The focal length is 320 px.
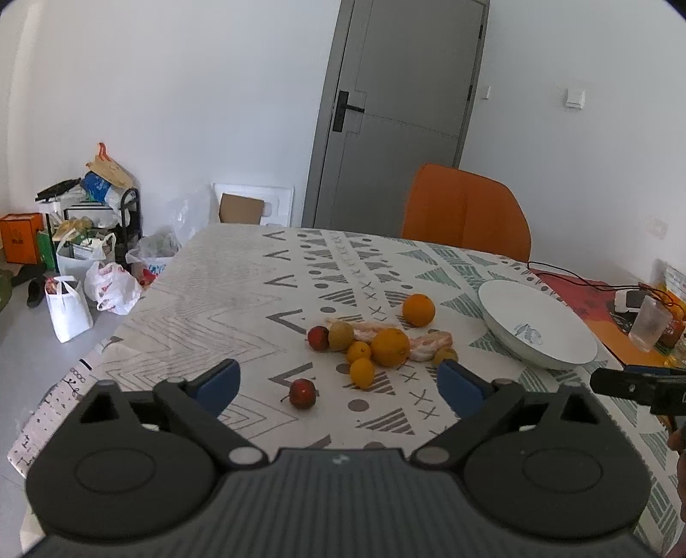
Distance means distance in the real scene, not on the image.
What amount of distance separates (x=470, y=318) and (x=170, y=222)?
1661 mm

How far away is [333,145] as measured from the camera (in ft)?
5.427

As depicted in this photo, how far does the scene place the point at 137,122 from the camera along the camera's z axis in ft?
4.495

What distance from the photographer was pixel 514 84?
122.0cm

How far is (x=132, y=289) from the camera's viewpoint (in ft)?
4.166

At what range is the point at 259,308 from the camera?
14.20 inches

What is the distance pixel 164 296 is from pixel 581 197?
4.336ft

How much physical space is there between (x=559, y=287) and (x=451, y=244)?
1.240 ft

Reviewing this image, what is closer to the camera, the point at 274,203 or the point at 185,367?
the point at 185,367

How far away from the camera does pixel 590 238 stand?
892 mm

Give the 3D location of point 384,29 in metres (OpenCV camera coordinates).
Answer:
(0.246, -1.435, 1.336)

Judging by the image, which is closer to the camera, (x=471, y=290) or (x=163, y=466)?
(x=163, y=466)

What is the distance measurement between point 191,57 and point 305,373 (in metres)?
1.815

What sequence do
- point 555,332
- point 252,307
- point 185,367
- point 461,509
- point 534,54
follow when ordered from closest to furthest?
point 461,509 < point 185,367 < point 252,307 < point 555,332 < point 534,54

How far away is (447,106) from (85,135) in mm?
2209

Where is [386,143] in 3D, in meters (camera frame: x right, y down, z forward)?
(0.262, -0.825, 1.688)

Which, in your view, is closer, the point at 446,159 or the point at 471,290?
the point at 471,290

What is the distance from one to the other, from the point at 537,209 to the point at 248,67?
1600mm

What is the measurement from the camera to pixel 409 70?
1481 millimetres

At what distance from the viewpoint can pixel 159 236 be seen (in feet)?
5.123

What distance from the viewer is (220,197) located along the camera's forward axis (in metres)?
1.671

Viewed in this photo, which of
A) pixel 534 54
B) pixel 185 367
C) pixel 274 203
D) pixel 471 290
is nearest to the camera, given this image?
pixel 185 367

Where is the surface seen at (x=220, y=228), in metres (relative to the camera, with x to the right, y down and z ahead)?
(-0.225, -0.110, 0.562)
